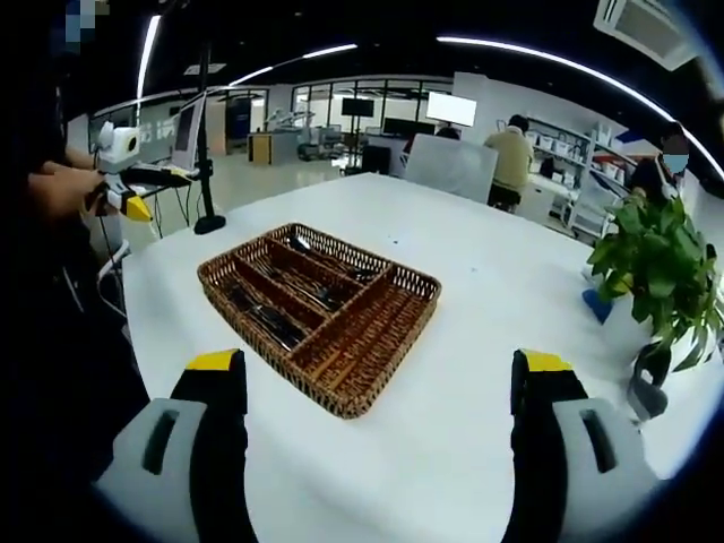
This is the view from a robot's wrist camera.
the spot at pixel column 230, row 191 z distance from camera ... 3.4 meters
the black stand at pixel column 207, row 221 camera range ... 0.6 meters
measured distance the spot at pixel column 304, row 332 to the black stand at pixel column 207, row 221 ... 0.5 meters
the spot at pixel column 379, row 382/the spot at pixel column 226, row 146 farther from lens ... the spot at pixel column 226, row 146
